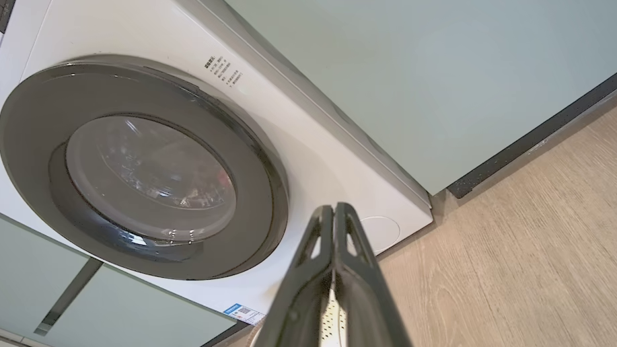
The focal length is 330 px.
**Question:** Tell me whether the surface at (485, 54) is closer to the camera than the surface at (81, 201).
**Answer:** Yes.

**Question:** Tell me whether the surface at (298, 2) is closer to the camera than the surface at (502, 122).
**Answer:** Yes.

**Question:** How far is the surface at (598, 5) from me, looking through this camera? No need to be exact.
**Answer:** Depth: 0.41 metres.

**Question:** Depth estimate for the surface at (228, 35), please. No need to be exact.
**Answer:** Somewhere near 0.45 metres.

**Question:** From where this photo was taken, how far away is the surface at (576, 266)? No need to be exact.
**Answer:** 0.45 metres.

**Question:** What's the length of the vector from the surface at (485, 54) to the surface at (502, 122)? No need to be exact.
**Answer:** Just about 0.13 metres.

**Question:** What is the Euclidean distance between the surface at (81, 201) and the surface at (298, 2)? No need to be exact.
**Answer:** My estimate is 0.55 metres.

